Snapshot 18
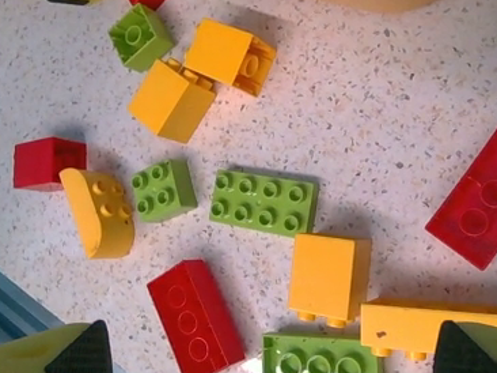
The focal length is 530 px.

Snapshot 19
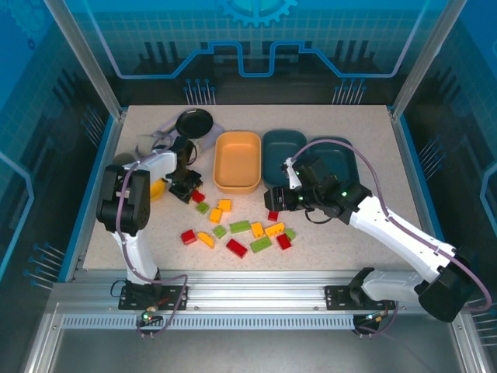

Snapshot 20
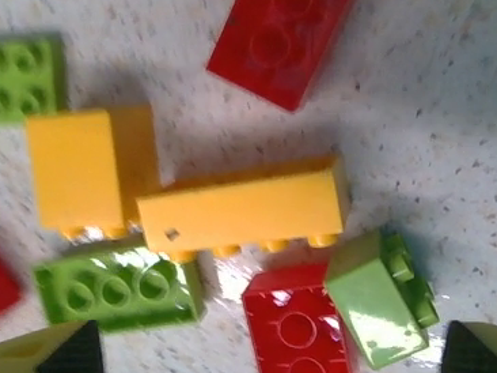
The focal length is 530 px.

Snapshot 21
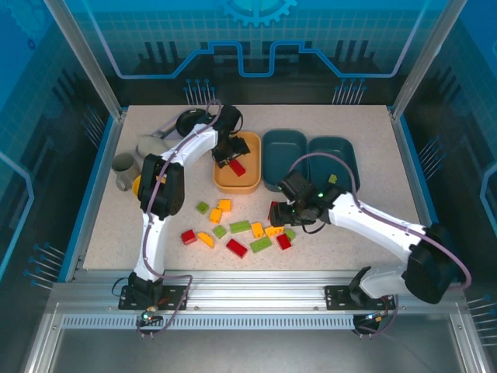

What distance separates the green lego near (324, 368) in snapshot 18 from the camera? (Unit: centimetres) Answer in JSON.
{"value_cm": 28.2}
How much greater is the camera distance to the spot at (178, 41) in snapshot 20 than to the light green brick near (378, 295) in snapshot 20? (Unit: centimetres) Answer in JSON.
{"value_cm": 3.2}
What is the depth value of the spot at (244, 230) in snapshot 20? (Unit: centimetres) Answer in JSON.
{"value_cm": 16.4}
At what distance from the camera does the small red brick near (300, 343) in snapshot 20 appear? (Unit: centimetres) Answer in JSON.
{"value_cm": 17.8}
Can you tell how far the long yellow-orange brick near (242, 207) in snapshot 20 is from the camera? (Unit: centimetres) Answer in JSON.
{"value_cm": 16.3}
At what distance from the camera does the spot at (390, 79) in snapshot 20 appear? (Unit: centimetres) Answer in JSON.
{"value_cm": 17.4}
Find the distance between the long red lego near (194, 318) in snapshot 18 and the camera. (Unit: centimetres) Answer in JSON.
{"value_cm": 30.6}
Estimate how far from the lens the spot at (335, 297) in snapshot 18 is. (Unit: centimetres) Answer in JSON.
{"value_cm": 25.8}
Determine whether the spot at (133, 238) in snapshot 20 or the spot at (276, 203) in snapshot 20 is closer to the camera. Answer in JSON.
{"value": "spot at (276, 203) in snapshot 20"}
